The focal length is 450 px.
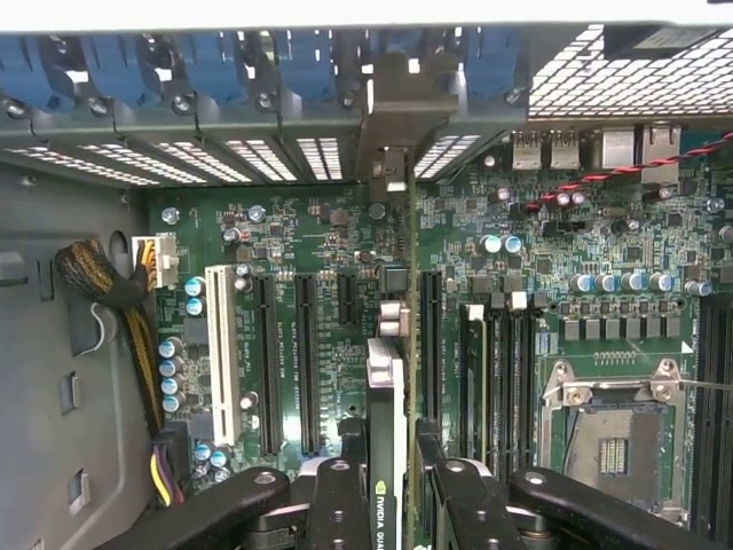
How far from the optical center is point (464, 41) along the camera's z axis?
9.8cm

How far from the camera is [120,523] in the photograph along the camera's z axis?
0.645 feet

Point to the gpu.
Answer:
(387,394)

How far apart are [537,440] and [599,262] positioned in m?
0.096

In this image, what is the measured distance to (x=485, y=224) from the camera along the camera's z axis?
8.76 inches

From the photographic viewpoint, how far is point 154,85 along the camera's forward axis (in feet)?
0.337

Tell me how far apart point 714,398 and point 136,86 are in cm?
28.6

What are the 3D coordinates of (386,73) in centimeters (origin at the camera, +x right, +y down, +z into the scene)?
(0.5, -4.9, 10.6)

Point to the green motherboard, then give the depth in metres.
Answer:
[322, 241], 0.221 metres

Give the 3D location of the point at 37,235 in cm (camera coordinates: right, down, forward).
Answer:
(-11.0, -1.5, 14.9)

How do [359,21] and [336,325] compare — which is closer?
[359,21]

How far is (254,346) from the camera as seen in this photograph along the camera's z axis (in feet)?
0.731

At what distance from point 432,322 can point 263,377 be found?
8.8cm

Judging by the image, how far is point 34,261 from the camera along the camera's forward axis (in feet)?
0.488

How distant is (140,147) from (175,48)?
1.35 inches

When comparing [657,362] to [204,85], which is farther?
[657,362]

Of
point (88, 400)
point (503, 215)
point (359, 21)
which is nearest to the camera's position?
point (359, 21)

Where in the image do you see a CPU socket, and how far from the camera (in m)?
(613, 441), 0.232 m

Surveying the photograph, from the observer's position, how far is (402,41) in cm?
10.1

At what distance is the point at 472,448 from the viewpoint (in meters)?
0.229
